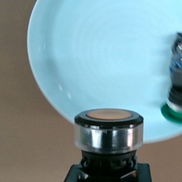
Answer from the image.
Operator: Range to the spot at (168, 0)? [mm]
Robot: 216
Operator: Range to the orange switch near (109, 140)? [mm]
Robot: 128
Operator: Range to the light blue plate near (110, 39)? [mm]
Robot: 247
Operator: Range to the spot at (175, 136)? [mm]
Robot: 288
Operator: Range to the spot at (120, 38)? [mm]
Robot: 245
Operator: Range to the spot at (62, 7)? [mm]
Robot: 242
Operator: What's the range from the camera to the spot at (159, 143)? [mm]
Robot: 299
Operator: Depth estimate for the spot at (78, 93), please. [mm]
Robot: 286
